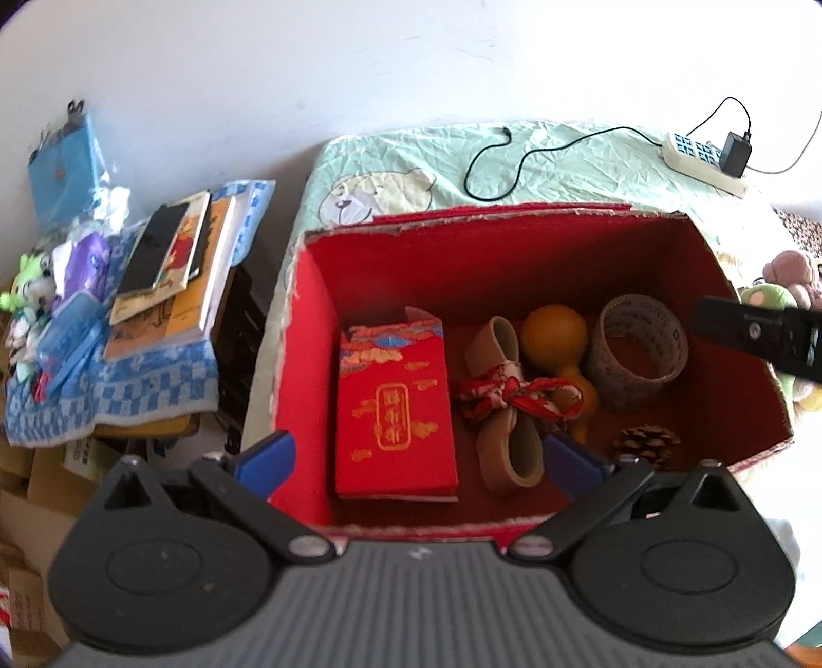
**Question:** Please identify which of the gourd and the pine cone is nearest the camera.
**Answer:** Should be the pine cone.

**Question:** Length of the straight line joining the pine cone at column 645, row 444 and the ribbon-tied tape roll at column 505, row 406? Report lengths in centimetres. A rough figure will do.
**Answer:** Just about 11 centimetres.

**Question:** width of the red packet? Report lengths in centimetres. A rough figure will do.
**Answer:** Around 8 centimetres, I'd say.

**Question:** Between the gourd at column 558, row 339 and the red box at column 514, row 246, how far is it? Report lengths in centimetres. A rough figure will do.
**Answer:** About 8 centimetres, straight-line.

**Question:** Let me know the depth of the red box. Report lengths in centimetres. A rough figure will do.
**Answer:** Its depth is about 27 centimetres.

